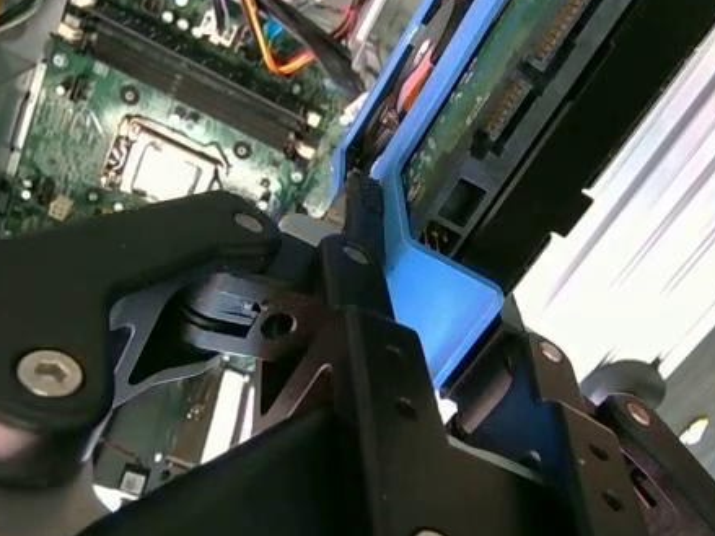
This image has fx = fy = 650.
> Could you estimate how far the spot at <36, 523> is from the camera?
6.3 centimetres
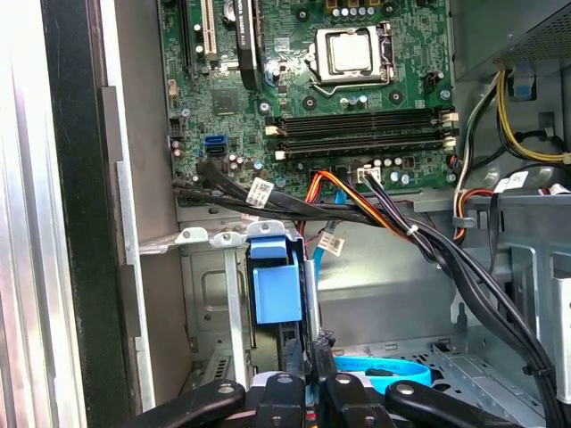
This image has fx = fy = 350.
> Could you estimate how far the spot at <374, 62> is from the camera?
30.0 centimetres
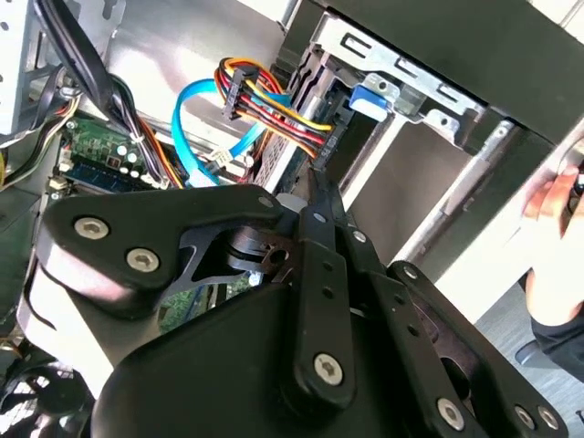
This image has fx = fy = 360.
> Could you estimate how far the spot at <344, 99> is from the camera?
16.7 centimetres
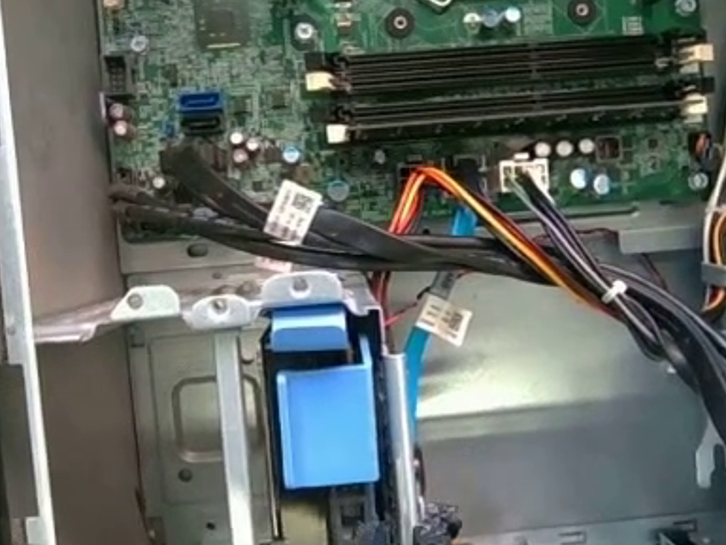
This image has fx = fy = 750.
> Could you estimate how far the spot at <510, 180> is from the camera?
28.2 centimetres
